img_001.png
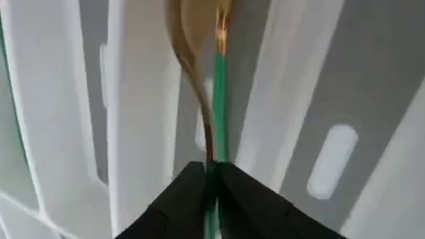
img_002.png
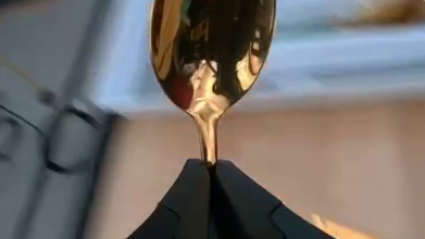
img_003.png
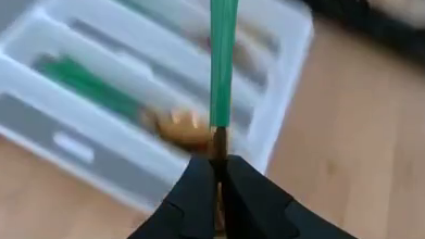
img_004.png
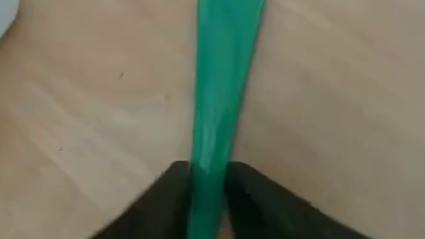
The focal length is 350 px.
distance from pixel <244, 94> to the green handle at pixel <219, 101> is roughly 0.7 cm
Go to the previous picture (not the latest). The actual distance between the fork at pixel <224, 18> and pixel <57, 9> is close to 30.8 cm.
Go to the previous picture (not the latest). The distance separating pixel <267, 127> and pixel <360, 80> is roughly 19.5 cm.
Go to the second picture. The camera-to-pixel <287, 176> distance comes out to 33.0 cm.
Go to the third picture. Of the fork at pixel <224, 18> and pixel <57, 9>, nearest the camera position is the fork at pixel <224, 18>.
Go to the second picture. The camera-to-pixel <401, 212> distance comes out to 28.2 cm.
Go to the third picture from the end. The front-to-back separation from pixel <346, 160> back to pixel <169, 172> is 6.6 cm.
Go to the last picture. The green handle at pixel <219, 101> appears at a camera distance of 9.0 cm.
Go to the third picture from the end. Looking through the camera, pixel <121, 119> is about 44.6 cm away.
